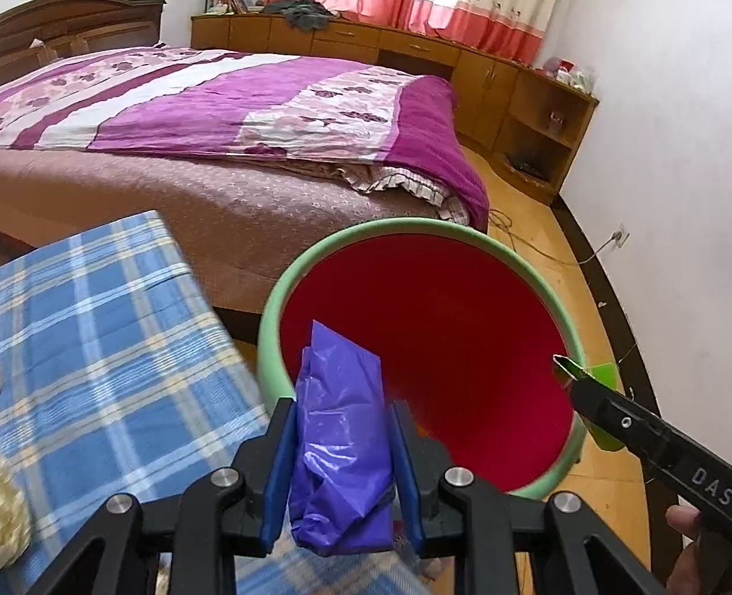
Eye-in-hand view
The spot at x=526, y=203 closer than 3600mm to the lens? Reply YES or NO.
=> YES
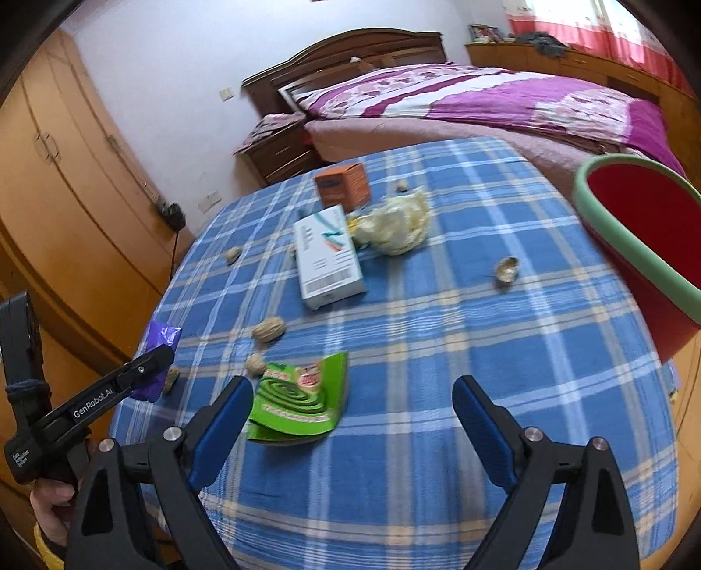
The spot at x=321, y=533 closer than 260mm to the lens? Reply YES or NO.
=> YES
